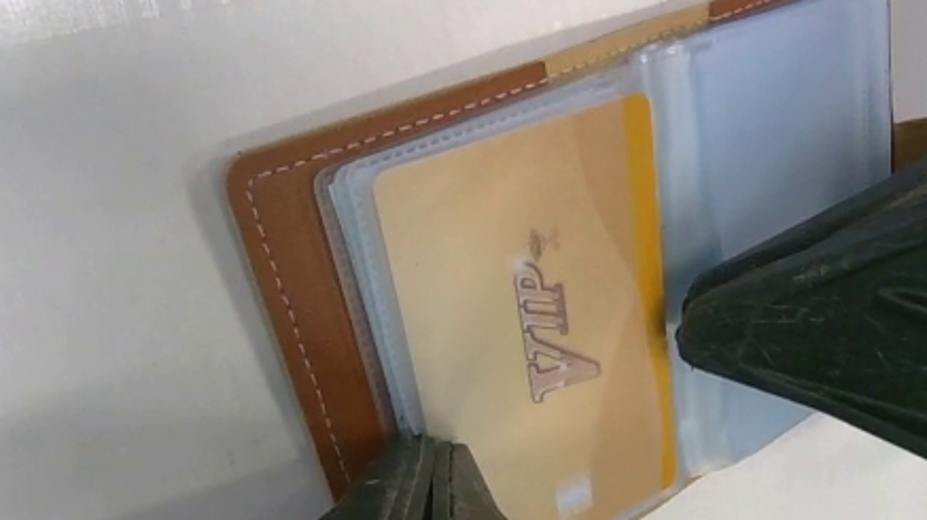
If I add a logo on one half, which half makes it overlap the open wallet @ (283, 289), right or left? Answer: left
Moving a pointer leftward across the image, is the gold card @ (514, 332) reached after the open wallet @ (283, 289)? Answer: no
